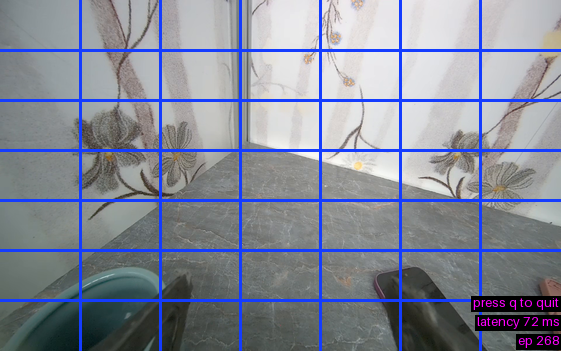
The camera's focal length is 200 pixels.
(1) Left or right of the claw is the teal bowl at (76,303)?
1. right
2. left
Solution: 2. left
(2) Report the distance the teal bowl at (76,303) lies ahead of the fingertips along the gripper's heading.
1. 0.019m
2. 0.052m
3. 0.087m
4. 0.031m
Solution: 1. 0.019m
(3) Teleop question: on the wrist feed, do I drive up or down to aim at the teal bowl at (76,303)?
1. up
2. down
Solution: 2. down
